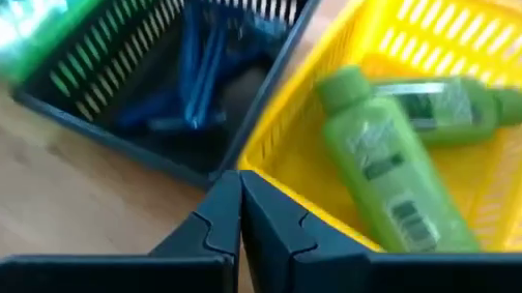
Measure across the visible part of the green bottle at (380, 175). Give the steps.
Real span ≈ 3.5 cm
Endpoints: (351, 192), (424, 151)
Span in the image = √((424 - 351)² + (192 - 151)²) = 84 px
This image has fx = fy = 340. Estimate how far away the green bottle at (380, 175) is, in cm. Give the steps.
Depth = focal length · real span / span in the image = 340 · 3.5 / 84 = 14.2 cm
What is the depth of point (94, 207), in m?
0.181
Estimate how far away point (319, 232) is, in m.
0.065
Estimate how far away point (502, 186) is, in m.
0.160
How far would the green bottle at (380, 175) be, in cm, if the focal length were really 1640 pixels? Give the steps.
Depth = focal length · real span / span in the image = 1640 · 3.5 / 84 = 68.3 cm
